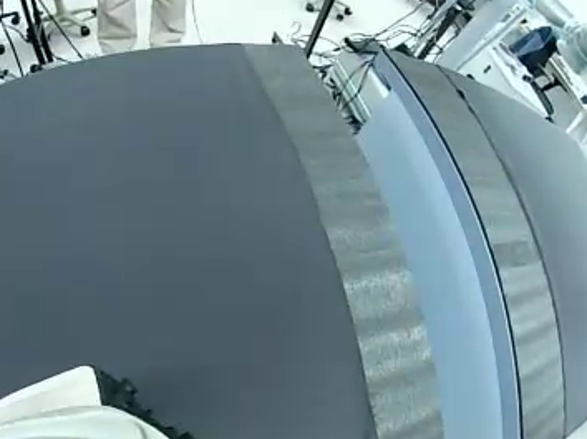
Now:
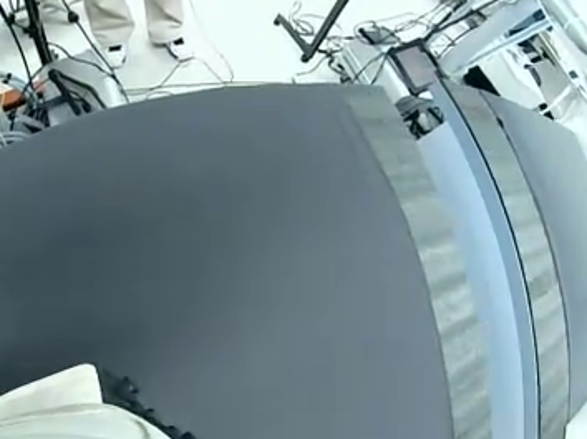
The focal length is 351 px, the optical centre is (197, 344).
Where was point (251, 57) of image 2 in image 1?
hidden
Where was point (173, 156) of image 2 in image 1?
[62, 102]
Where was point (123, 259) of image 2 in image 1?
[0, 174]
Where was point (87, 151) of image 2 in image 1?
[3, 104]
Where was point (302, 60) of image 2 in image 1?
hidden
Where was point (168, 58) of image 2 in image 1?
hidden
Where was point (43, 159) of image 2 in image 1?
out of view
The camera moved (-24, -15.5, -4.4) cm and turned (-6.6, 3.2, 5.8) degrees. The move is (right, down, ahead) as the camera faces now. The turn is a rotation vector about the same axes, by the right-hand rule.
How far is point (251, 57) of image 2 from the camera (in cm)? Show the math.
Match in image 1: hidden, so can't triangulate
Estimated depth ≈ 125.7 cm
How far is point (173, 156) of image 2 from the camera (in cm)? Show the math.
Match in image 1: (62, 102)
Lens distortion: too large to triangulate
Estimated depth ≈ 40.5 cm
